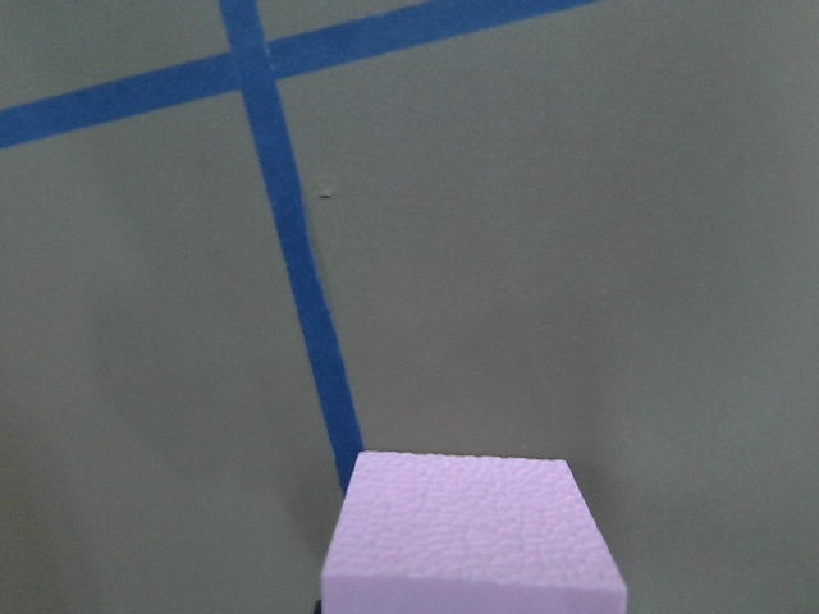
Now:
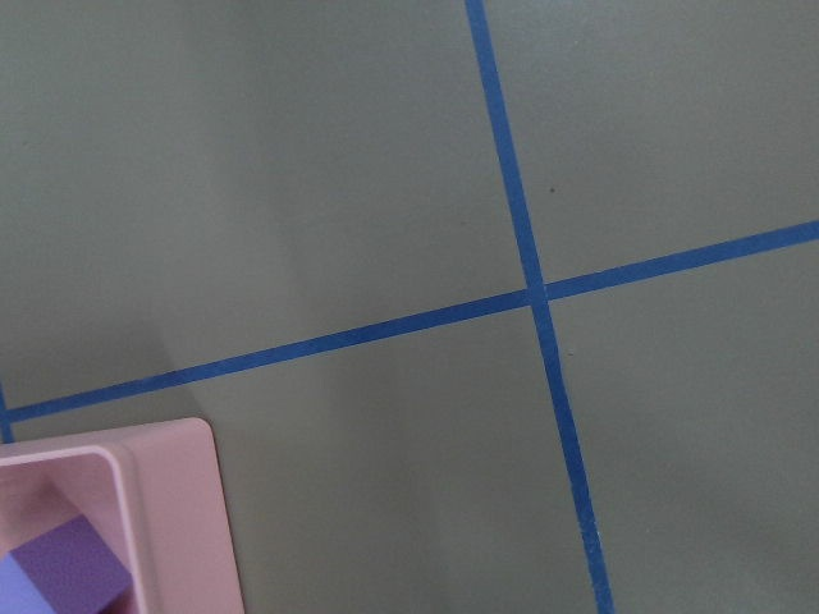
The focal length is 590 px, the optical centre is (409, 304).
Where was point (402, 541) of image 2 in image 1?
[24, 572]
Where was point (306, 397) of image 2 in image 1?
out of view
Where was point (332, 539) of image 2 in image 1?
out of view
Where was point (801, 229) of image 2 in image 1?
out of view
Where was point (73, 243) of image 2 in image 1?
out of view
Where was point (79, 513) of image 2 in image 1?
out of view
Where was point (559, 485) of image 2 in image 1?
[317, 458]
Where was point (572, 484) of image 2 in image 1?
[341, 455]
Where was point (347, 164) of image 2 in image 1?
out of view
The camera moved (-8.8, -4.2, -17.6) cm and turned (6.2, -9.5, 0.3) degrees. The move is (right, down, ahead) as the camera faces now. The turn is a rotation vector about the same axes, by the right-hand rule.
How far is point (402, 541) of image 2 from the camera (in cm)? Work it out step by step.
Match in image 1: (24, 572)
Lens distortion: small
With the camera's turn undone = (24, 572) rotated by (-6.2, 9.5, -0.3) degrees = (136, 627)
Parallax in x = 136 - 402 = -266 px
Pixels from centre = 136 - 409 = -273 px
Depth = (focal length * move right - pixels from centre * move ahead) / parallax = (590 * (-8.8) - (-273) * (-17.6)) / (-266) = (-5192 - 4804.8) / (-266) = -9996.8 / (-266) = 37.6 cm
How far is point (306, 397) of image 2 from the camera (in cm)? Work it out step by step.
Match in image 1: out of view, so can't triangulate
Depth ~ 38.2 cm
